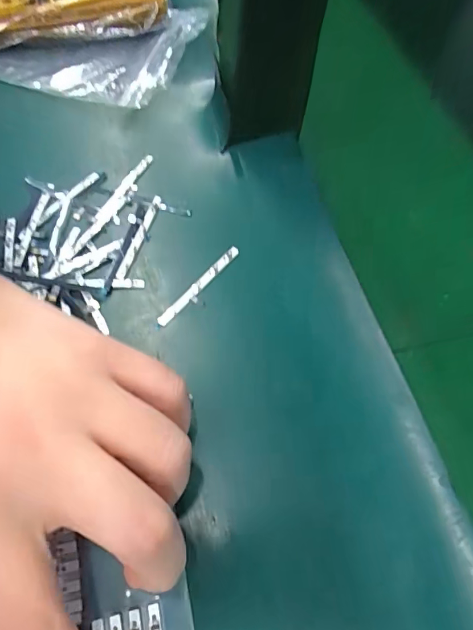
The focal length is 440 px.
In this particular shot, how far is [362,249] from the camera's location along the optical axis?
255mm

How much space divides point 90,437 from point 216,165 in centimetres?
18.5

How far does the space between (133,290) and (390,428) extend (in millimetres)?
139

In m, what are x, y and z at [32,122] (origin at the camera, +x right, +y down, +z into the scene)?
(-0.150, -0.141, 0.320)

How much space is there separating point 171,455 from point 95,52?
304 millimetres

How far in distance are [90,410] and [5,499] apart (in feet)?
0.109

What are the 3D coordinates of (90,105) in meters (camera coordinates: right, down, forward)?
(-0.095, -0.136, 0.284)

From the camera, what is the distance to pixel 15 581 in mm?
121

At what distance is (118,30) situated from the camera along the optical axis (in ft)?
1.047

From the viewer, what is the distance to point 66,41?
0.313 m

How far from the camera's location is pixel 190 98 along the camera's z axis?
30.1 cm

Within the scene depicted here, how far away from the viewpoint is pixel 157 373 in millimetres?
161

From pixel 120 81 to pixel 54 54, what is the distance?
0.182 feet

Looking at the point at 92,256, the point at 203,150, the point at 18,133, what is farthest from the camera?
the point at 18,133

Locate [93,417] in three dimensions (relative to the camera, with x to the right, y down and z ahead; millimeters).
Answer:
(-46, 33, 140)

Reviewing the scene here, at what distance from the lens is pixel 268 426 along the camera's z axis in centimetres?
19.6

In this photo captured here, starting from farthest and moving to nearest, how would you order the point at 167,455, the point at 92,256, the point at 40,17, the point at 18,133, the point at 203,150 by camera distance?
the point at 18,133
the point at 40,17
the point at 203,150
the point at 92,256
the point at 167,455

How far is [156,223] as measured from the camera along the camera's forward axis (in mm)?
243

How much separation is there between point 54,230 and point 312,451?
17.6cm

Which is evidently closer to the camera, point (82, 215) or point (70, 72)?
point (82, 215)

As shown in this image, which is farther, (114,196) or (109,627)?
(114,196)

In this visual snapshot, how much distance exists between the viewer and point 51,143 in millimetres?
327

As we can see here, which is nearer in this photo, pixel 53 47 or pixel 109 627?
pixel 109 627
